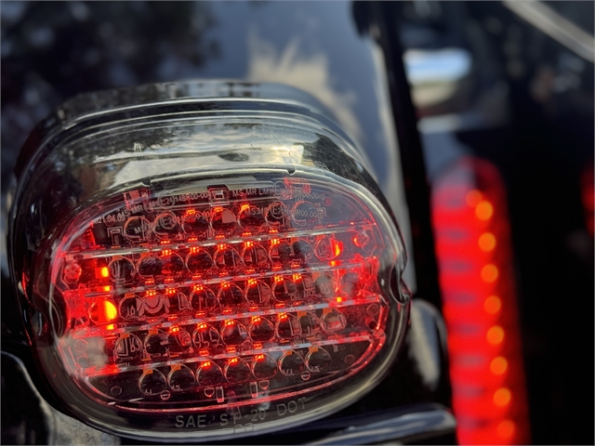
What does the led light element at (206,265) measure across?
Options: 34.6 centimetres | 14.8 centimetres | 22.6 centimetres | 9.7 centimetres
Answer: 14.8 centimetres
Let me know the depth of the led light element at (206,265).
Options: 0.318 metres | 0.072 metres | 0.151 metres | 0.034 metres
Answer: 0.318 metres
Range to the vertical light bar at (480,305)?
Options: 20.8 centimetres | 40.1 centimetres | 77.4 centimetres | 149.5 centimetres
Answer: 40.1 centimetres
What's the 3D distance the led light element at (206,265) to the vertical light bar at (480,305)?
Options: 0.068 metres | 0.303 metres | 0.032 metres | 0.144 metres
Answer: 0.144 metres
